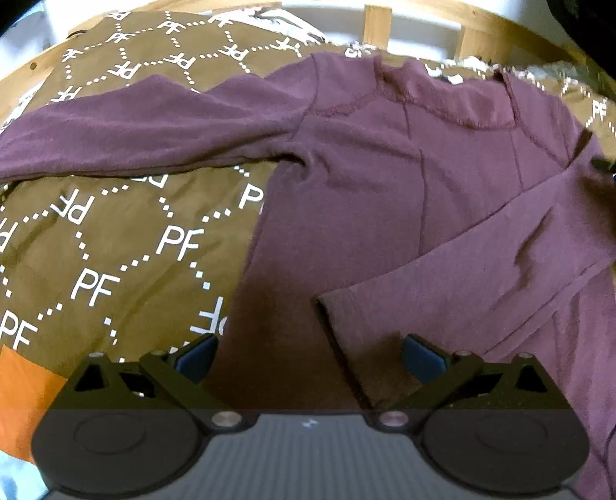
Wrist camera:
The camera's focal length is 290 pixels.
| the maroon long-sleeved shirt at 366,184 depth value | 22.0 cm. |
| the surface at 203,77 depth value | 25.4 cm. |
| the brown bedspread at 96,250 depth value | 16.6 cm. |
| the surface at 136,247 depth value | 18.0 cm. |
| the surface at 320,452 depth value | 4.9 cm. |
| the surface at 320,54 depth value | 27.9 cm. |
